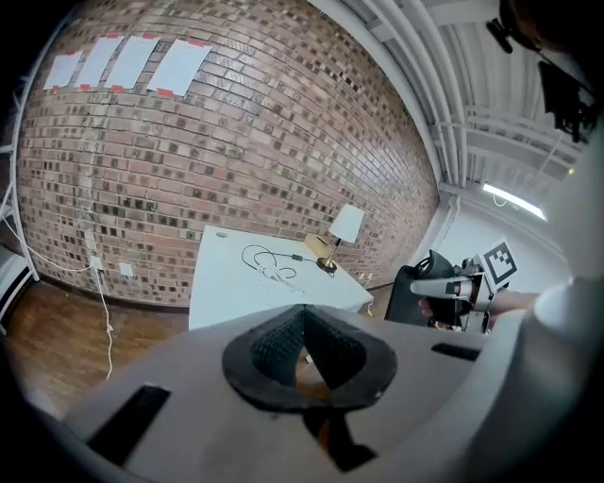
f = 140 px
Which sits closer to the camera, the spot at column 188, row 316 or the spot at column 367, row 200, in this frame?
Pretty sure it's the spot at column 188, row 316.
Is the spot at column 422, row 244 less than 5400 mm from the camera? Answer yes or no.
yes
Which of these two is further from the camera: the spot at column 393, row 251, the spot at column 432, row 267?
The spot at column 393, row 251, it's more distant.
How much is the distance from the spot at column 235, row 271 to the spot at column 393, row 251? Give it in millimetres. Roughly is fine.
It's about 2388 mm.
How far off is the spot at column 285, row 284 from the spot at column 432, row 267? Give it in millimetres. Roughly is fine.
~673 mm
